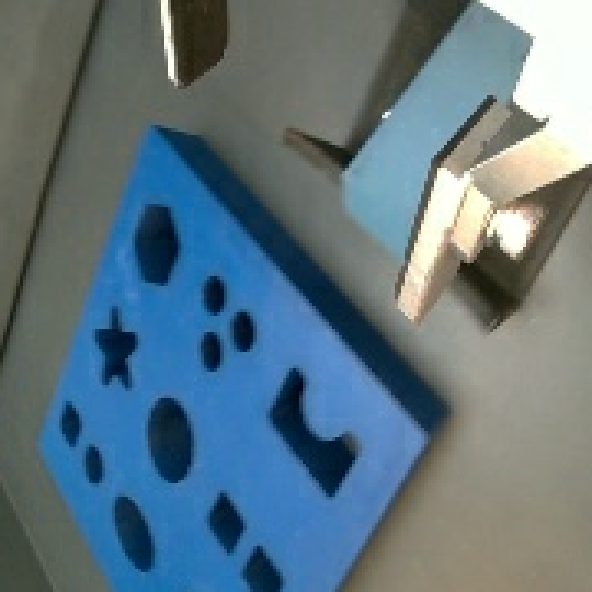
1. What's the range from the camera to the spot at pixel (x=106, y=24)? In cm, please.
The depth is 42.2cm.
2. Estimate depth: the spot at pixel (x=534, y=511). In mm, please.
I'd say 280mm.
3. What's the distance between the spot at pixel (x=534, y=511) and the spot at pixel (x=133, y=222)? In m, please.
0.275m
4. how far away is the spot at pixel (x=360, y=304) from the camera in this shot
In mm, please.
Estimated at 322mm.
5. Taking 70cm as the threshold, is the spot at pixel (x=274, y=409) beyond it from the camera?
No.
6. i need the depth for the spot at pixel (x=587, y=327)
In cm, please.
The camera is 26.3cm from the spot at pixel (x=587, y=327).
